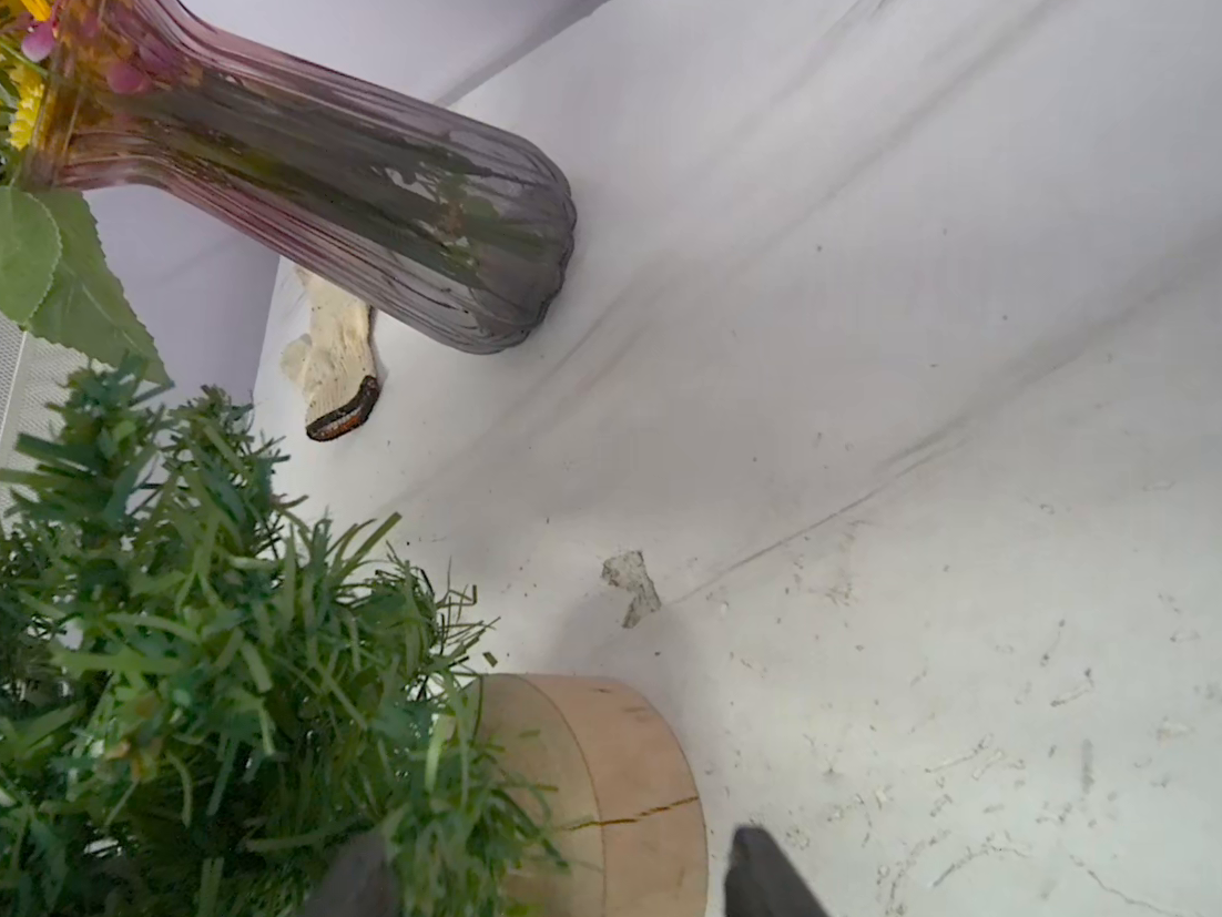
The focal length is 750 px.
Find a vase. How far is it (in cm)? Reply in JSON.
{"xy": [410, 201], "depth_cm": 32.6}
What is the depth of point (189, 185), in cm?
29.1
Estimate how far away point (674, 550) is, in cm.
28.4
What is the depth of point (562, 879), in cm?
22.7
